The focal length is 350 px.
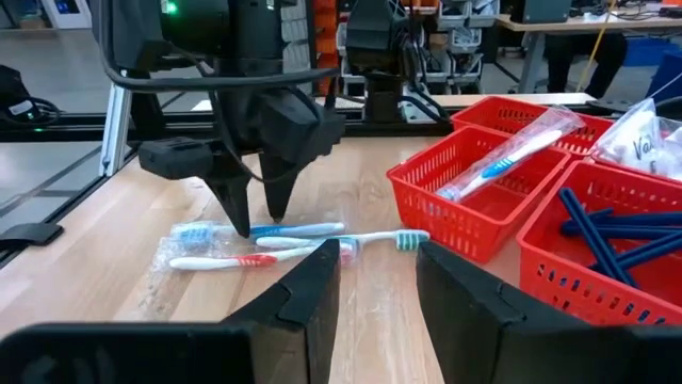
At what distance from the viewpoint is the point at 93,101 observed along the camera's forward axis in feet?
9.356

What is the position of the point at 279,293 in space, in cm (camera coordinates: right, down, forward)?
(-1.3, 2.0, 6.9)

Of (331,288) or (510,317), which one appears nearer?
(510,317)

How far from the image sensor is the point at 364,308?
0.852 ft

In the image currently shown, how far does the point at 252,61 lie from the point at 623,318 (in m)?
0.297

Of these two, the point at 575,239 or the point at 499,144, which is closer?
the point at 575,239

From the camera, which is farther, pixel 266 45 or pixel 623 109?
pixel 623 109

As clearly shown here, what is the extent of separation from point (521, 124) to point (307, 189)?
0.983ft

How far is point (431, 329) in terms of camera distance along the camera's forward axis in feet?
0.298

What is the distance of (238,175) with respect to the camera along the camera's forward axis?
11.34 inches

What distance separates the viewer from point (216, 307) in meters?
0.264

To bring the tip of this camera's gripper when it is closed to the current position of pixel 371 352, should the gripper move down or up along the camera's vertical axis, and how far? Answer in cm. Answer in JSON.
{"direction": "down", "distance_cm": 8.8}

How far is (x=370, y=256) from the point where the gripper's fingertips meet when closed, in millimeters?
201

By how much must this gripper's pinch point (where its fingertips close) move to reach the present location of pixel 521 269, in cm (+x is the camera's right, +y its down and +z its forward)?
(11.7, 3.6, 13.6)

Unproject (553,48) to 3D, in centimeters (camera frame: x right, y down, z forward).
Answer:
(142.3, -97.2, 230.3)

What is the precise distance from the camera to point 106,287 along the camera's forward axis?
0.286 metres

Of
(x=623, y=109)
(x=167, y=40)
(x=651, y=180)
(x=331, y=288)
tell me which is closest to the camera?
(x=331, y=288)

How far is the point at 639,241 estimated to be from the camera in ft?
0.944

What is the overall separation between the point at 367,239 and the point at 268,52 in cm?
17.9

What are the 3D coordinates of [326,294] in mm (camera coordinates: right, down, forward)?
(-3, 22, 75)

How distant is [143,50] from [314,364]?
214 mm

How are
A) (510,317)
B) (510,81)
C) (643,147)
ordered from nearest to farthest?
(510,317) < (643,147) < (510,81)

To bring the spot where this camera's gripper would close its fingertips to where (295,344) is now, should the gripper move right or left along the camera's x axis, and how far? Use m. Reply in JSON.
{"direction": "left", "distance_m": 0.017}

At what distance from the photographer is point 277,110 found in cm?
24.4

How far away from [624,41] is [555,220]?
9.393 feet

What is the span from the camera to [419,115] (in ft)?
1.666

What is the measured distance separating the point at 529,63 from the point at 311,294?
254.7 centimetres
